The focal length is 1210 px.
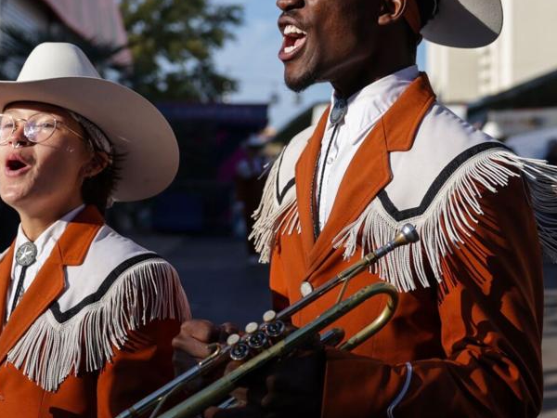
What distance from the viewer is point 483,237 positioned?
2149mm

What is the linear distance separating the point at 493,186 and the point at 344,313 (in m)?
0.41

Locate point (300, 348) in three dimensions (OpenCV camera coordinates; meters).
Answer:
(0.03, 0.22, 1.92)

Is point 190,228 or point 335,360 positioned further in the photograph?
point 190,228

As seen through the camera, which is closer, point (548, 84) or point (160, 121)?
point (160, 121)

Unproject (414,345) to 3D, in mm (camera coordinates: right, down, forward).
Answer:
(252, 252, 2231)

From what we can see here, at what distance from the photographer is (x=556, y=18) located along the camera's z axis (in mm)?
43878

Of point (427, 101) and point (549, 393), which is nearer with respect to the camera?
point (427, 101)

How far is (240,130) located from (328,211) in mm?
23978

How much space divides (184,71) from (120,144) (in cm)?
4493

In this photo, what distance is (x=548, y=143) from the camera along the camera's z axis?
2114cm

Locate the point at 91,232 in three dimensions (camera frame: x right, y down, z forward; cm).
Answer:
(-42, 5, 275)

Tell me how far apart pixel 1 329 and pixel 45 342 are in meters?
0.14

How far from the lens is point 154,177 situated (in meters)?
3.08

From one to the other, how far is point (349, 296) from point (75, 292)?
2.54ft

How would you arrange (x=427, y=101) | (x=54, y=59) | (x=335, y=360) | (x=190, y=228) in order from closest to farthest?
(x=335, y=360) → (x=427, y=101) → (x=54, y=59) → (x=190, y=228)

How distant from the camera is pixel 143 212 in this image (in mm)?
25860

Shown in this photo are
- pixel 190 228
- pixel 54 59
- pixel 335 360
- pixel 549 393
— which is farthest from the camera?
pixel 190 228

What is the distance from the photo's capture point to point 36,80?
9.09 ft

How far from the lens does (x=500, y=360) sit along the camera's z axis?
205 centimetres

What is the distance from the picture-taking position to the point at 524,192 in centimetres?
227

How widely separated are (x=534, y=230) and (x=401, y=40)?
0.50 m

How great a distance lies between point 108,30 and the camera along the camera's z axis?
33287 mm
